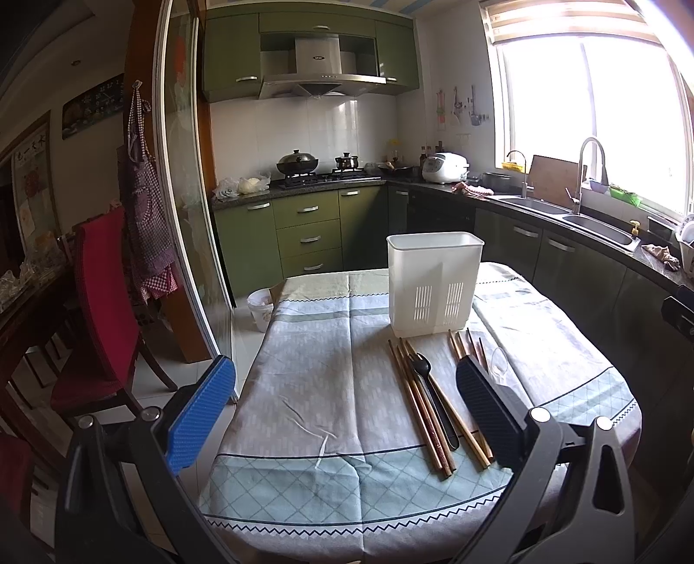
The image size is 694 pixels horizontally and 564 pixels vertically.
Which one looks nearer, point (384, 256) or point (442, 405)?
point (442, 405)

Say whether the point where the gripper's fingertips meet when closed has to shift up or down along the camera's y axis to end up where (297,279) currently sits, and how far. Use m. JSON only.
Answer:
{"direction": "up", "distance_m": 0.046}

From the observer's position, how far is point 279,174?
209.7 cm

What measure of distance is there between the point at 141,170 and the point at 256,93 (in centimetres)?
140.4

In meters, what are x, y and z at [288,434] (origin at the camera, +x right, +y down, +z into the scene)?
(-0.067, 0.180, 0.280)

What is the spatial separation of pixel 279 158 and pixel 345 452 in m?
2.257

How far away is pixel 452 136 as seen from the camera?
1777mm

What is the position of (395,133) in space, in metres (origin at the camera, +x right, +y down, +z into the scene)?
(0.504, -1.490, 2.307)

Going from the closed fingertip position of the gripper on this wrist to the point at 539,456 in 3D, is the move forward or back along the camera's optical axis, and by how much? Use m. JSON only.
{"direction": "back", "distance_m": 0.085}

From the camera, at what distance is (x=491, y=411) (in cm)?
7.5

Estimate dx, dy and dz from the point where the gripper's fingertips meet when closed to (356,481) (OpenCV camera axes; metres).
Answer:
(0.012, 0.169, 0.091)

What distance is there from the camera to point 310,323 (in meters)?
0.484

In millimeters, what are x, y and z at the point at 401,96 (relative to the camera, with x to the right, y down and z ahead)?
(544, -1797, 2063)

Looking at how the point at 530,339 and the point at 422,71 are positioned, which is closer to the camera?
the point at 530,339

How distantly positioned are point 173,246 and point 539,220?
1369mm

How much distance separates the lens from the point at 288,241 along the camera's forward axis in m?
1.847

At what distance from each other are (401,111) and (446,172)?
111.1 centimetres

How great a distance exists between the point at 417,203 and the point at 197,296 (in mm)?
1377

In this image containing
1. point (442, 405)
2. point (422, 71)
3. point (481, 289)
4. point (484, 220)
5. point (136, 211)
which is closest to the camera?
point (442, 405)

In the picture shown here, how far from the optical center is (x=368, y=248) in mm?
2103

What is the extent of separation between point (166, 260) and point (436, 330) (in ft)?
3.701

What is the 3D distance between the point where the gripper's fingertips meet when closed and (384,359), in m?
0.278

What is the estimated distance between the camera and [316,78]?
4.845ft

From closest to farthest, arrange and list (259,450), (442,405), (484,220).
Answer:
1. (259,450)
2. (442,405)
3. (484,220)

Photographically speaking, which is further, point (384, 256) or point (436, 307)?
point (384, 256)

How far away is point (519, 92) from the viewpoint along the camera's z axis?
1177 mm

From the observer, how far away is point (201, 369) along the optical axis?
1.327 metres
